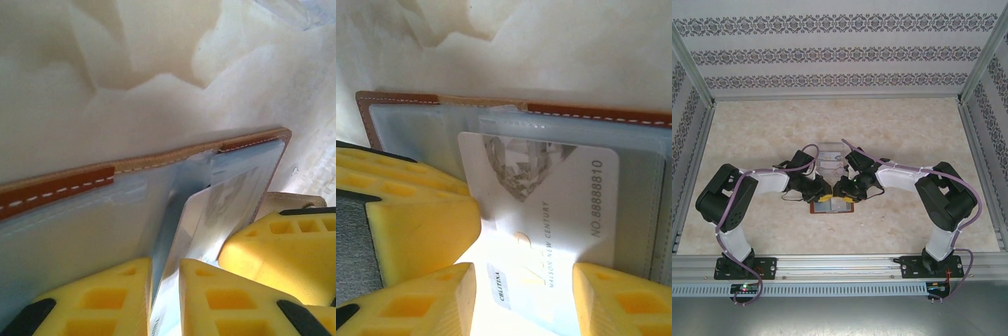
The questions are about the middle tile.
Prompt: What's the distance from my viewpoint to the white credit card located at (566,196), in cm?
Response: 8.1 centimetres.

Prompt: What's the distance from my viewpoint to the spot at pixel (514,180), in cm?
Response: 9.1 centimetres.

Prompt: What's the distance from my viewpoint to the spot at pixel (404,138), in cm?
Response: 13.3 centimetres.

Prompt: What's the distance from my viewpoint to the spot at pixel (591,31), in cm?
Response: 6.6 centimetres.

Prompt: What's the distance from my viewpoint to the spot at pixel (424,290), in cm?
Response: 7.2 centimetres.

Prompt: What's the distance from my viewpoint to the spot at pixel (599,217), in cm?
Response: 7.8 centimetres.

